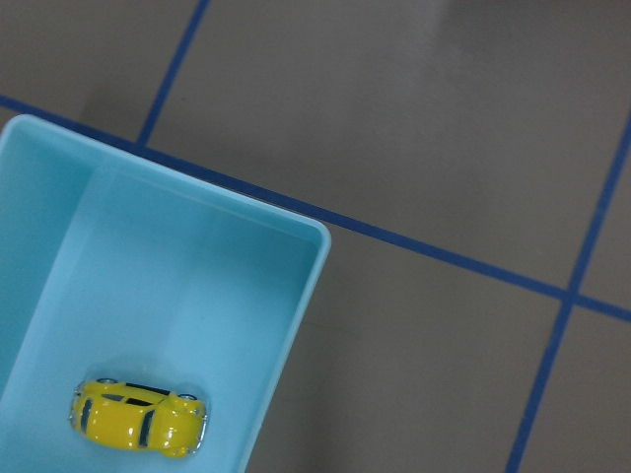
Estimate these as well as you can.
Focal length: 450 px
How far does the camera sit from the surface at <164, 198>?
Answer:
It's 16.2 in away.
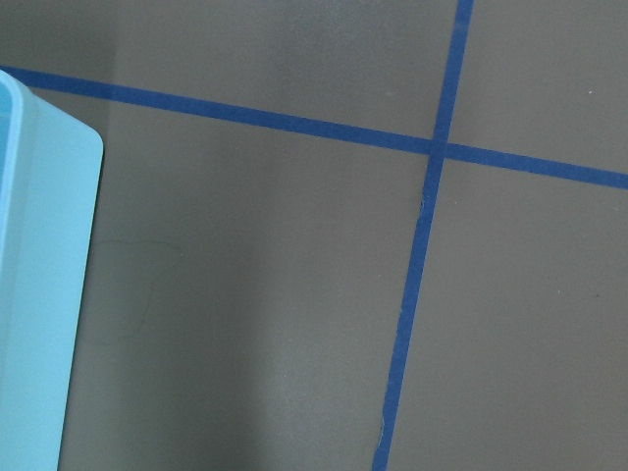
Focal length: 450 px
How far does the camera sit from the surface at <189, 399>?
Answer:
It's 12.3 in away.
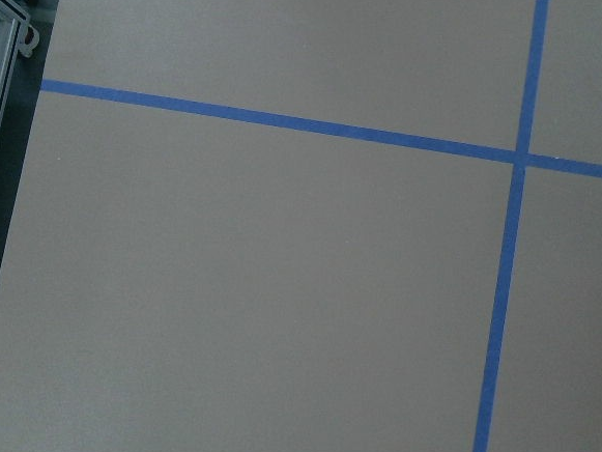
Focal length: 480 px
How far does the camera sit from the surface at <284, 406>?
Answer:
It's 14.9 in away.
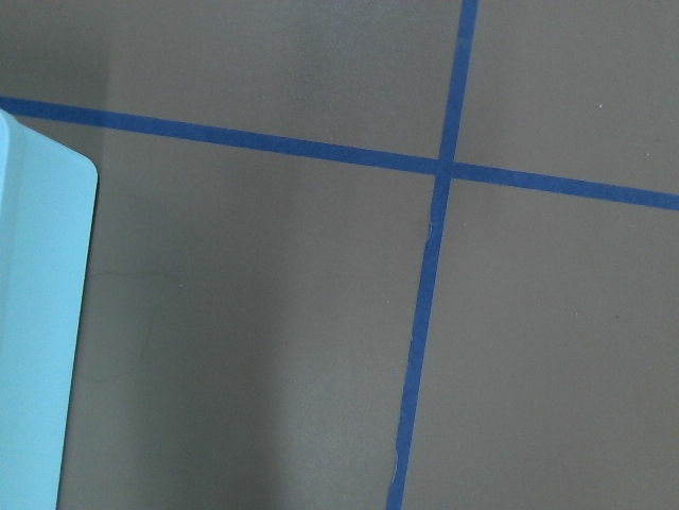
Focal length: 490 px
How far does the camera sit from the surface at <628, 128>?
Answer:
It's 12.7 in away.
